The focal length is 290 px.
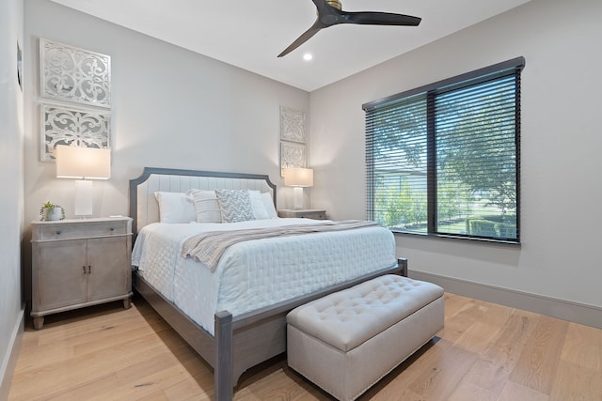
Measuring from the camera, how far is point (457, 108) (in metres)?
3.19

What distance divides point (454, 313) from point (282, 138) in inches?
131

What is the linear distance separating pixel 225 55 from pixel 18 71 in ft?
7.08

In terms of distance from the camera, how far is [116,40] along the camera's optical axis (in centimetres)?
310

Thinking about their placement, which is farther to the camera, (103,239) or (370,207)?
(370,207)

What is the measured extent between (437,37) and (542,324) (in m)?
3.10

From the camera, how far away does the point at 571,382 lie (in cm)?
165

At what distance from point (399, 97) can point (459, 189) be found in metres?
1.39

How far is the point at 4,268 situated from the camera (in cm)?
152

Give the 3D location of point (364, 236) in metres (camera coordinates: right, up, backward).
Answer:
(0.54, -0.30, -2.41)

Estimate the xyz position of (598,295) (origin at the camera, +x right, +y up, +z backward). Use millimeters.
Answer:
(2447, -781, -2346)

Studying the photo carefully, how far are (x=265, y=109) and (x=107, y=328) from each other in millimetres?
3380

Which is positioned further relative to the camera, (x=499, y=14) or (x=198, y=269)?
(x=499, y=14)

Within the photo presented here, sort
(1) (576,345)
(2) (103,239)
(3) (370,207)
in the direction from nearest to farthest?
1. (1) (576,345)
2. (2) (103,239)
3. (3) (370,207)

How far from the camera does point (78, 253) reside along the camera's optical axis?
8.11 ft

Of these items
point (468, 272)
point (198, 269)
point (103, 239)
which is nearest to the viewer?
point (198, 269)

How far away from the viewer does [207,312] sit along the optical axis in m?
1.61

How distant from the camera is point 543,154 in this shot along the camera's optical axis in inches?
103

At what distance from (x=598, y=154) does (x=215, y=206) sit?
11.6 feet

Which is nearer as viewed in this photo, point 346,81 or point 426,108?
point 426,108

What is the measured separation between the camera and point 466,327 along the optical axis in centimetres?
236

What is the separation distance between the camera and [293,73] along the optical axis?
14.0 feet

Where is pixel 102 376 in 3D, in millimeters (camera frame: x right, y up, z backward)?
(-1192, -1059, -1719)
